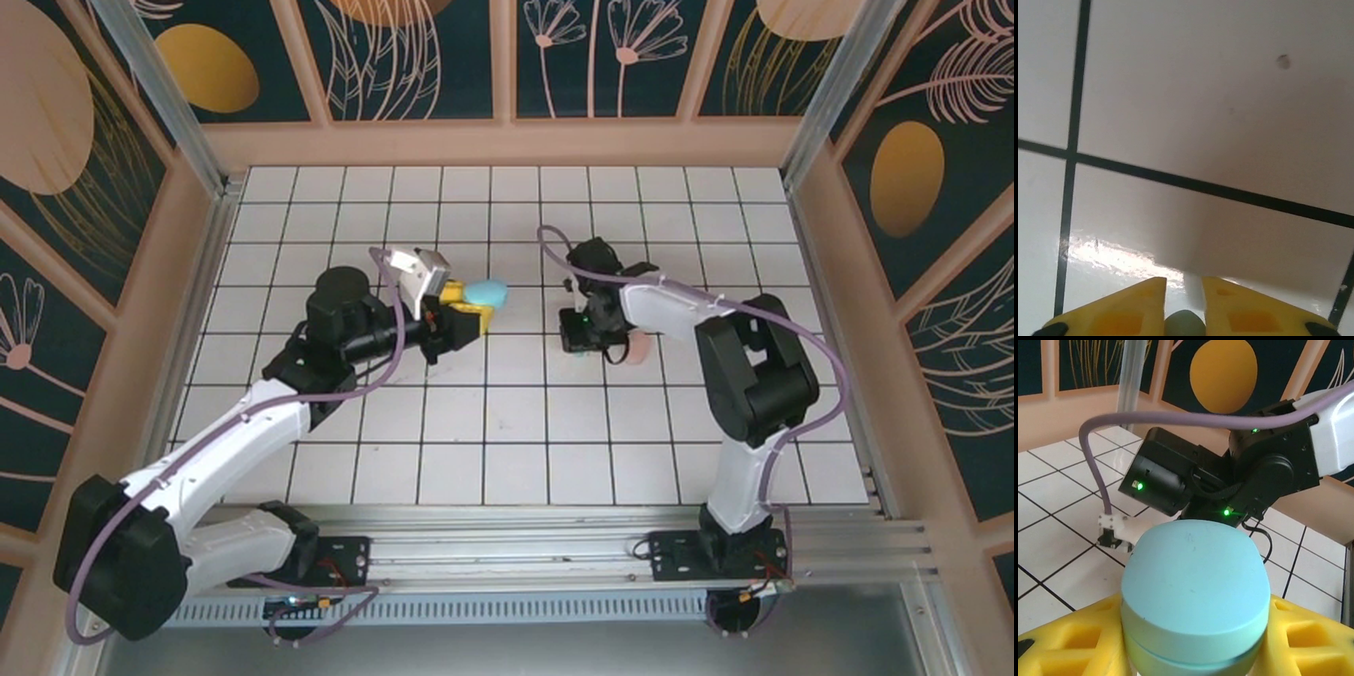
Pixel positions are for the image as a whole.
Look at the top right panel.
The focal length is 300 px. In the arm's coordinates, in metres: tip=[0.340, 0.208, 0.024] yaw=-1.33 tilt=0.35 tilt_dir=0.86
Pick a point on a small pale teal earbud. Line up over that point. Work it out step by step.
Small pale teal earbud: pixel (1184, 335)
Where the gripper would land: (1192, 274)
Error right in the picture ≈ 0.001 m
Error up in the picture ≈ -0.010 m
Picture right, in the arm's axes = (cos(yaw), sin(yaw)) = (cos(-1.33), sin(-1.33)) = (0.238, -0.971)
Picture up, in the arm's axes = (-sin(yaw), cos(yaw)) = (0.971, 0.238)
Move = error right × picture right + error up × picture up = 0.001 × (0.238, -0.971) + (-0.010) × (0.971, 0.238) = (-0.009, -0.003) m
Target = tip + move = (0.340, 0.208) + (-0.009, -0.003) = (0.331, 0.205) m
Distance to move = √((-0.009)² + (-0.003)²) = 0.009 m
Lined up before the move (within 0.02 m)? 0.009 < 0.02, so yes
